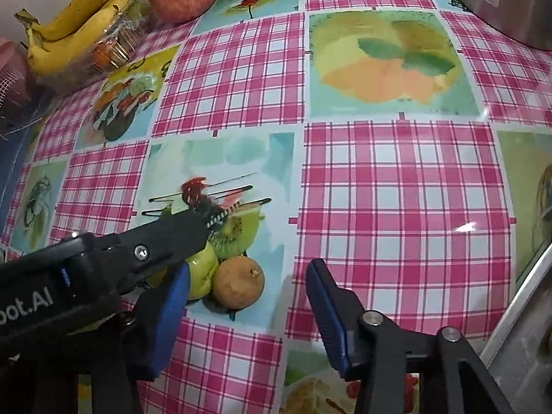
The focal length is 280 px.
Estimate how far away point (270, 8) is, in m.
0.23
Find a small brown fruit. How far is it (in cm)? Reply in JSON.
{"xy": [239, 281], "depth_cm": 12.8}
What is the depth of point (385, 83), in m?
0.15
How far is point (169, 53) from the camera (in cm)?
25.6
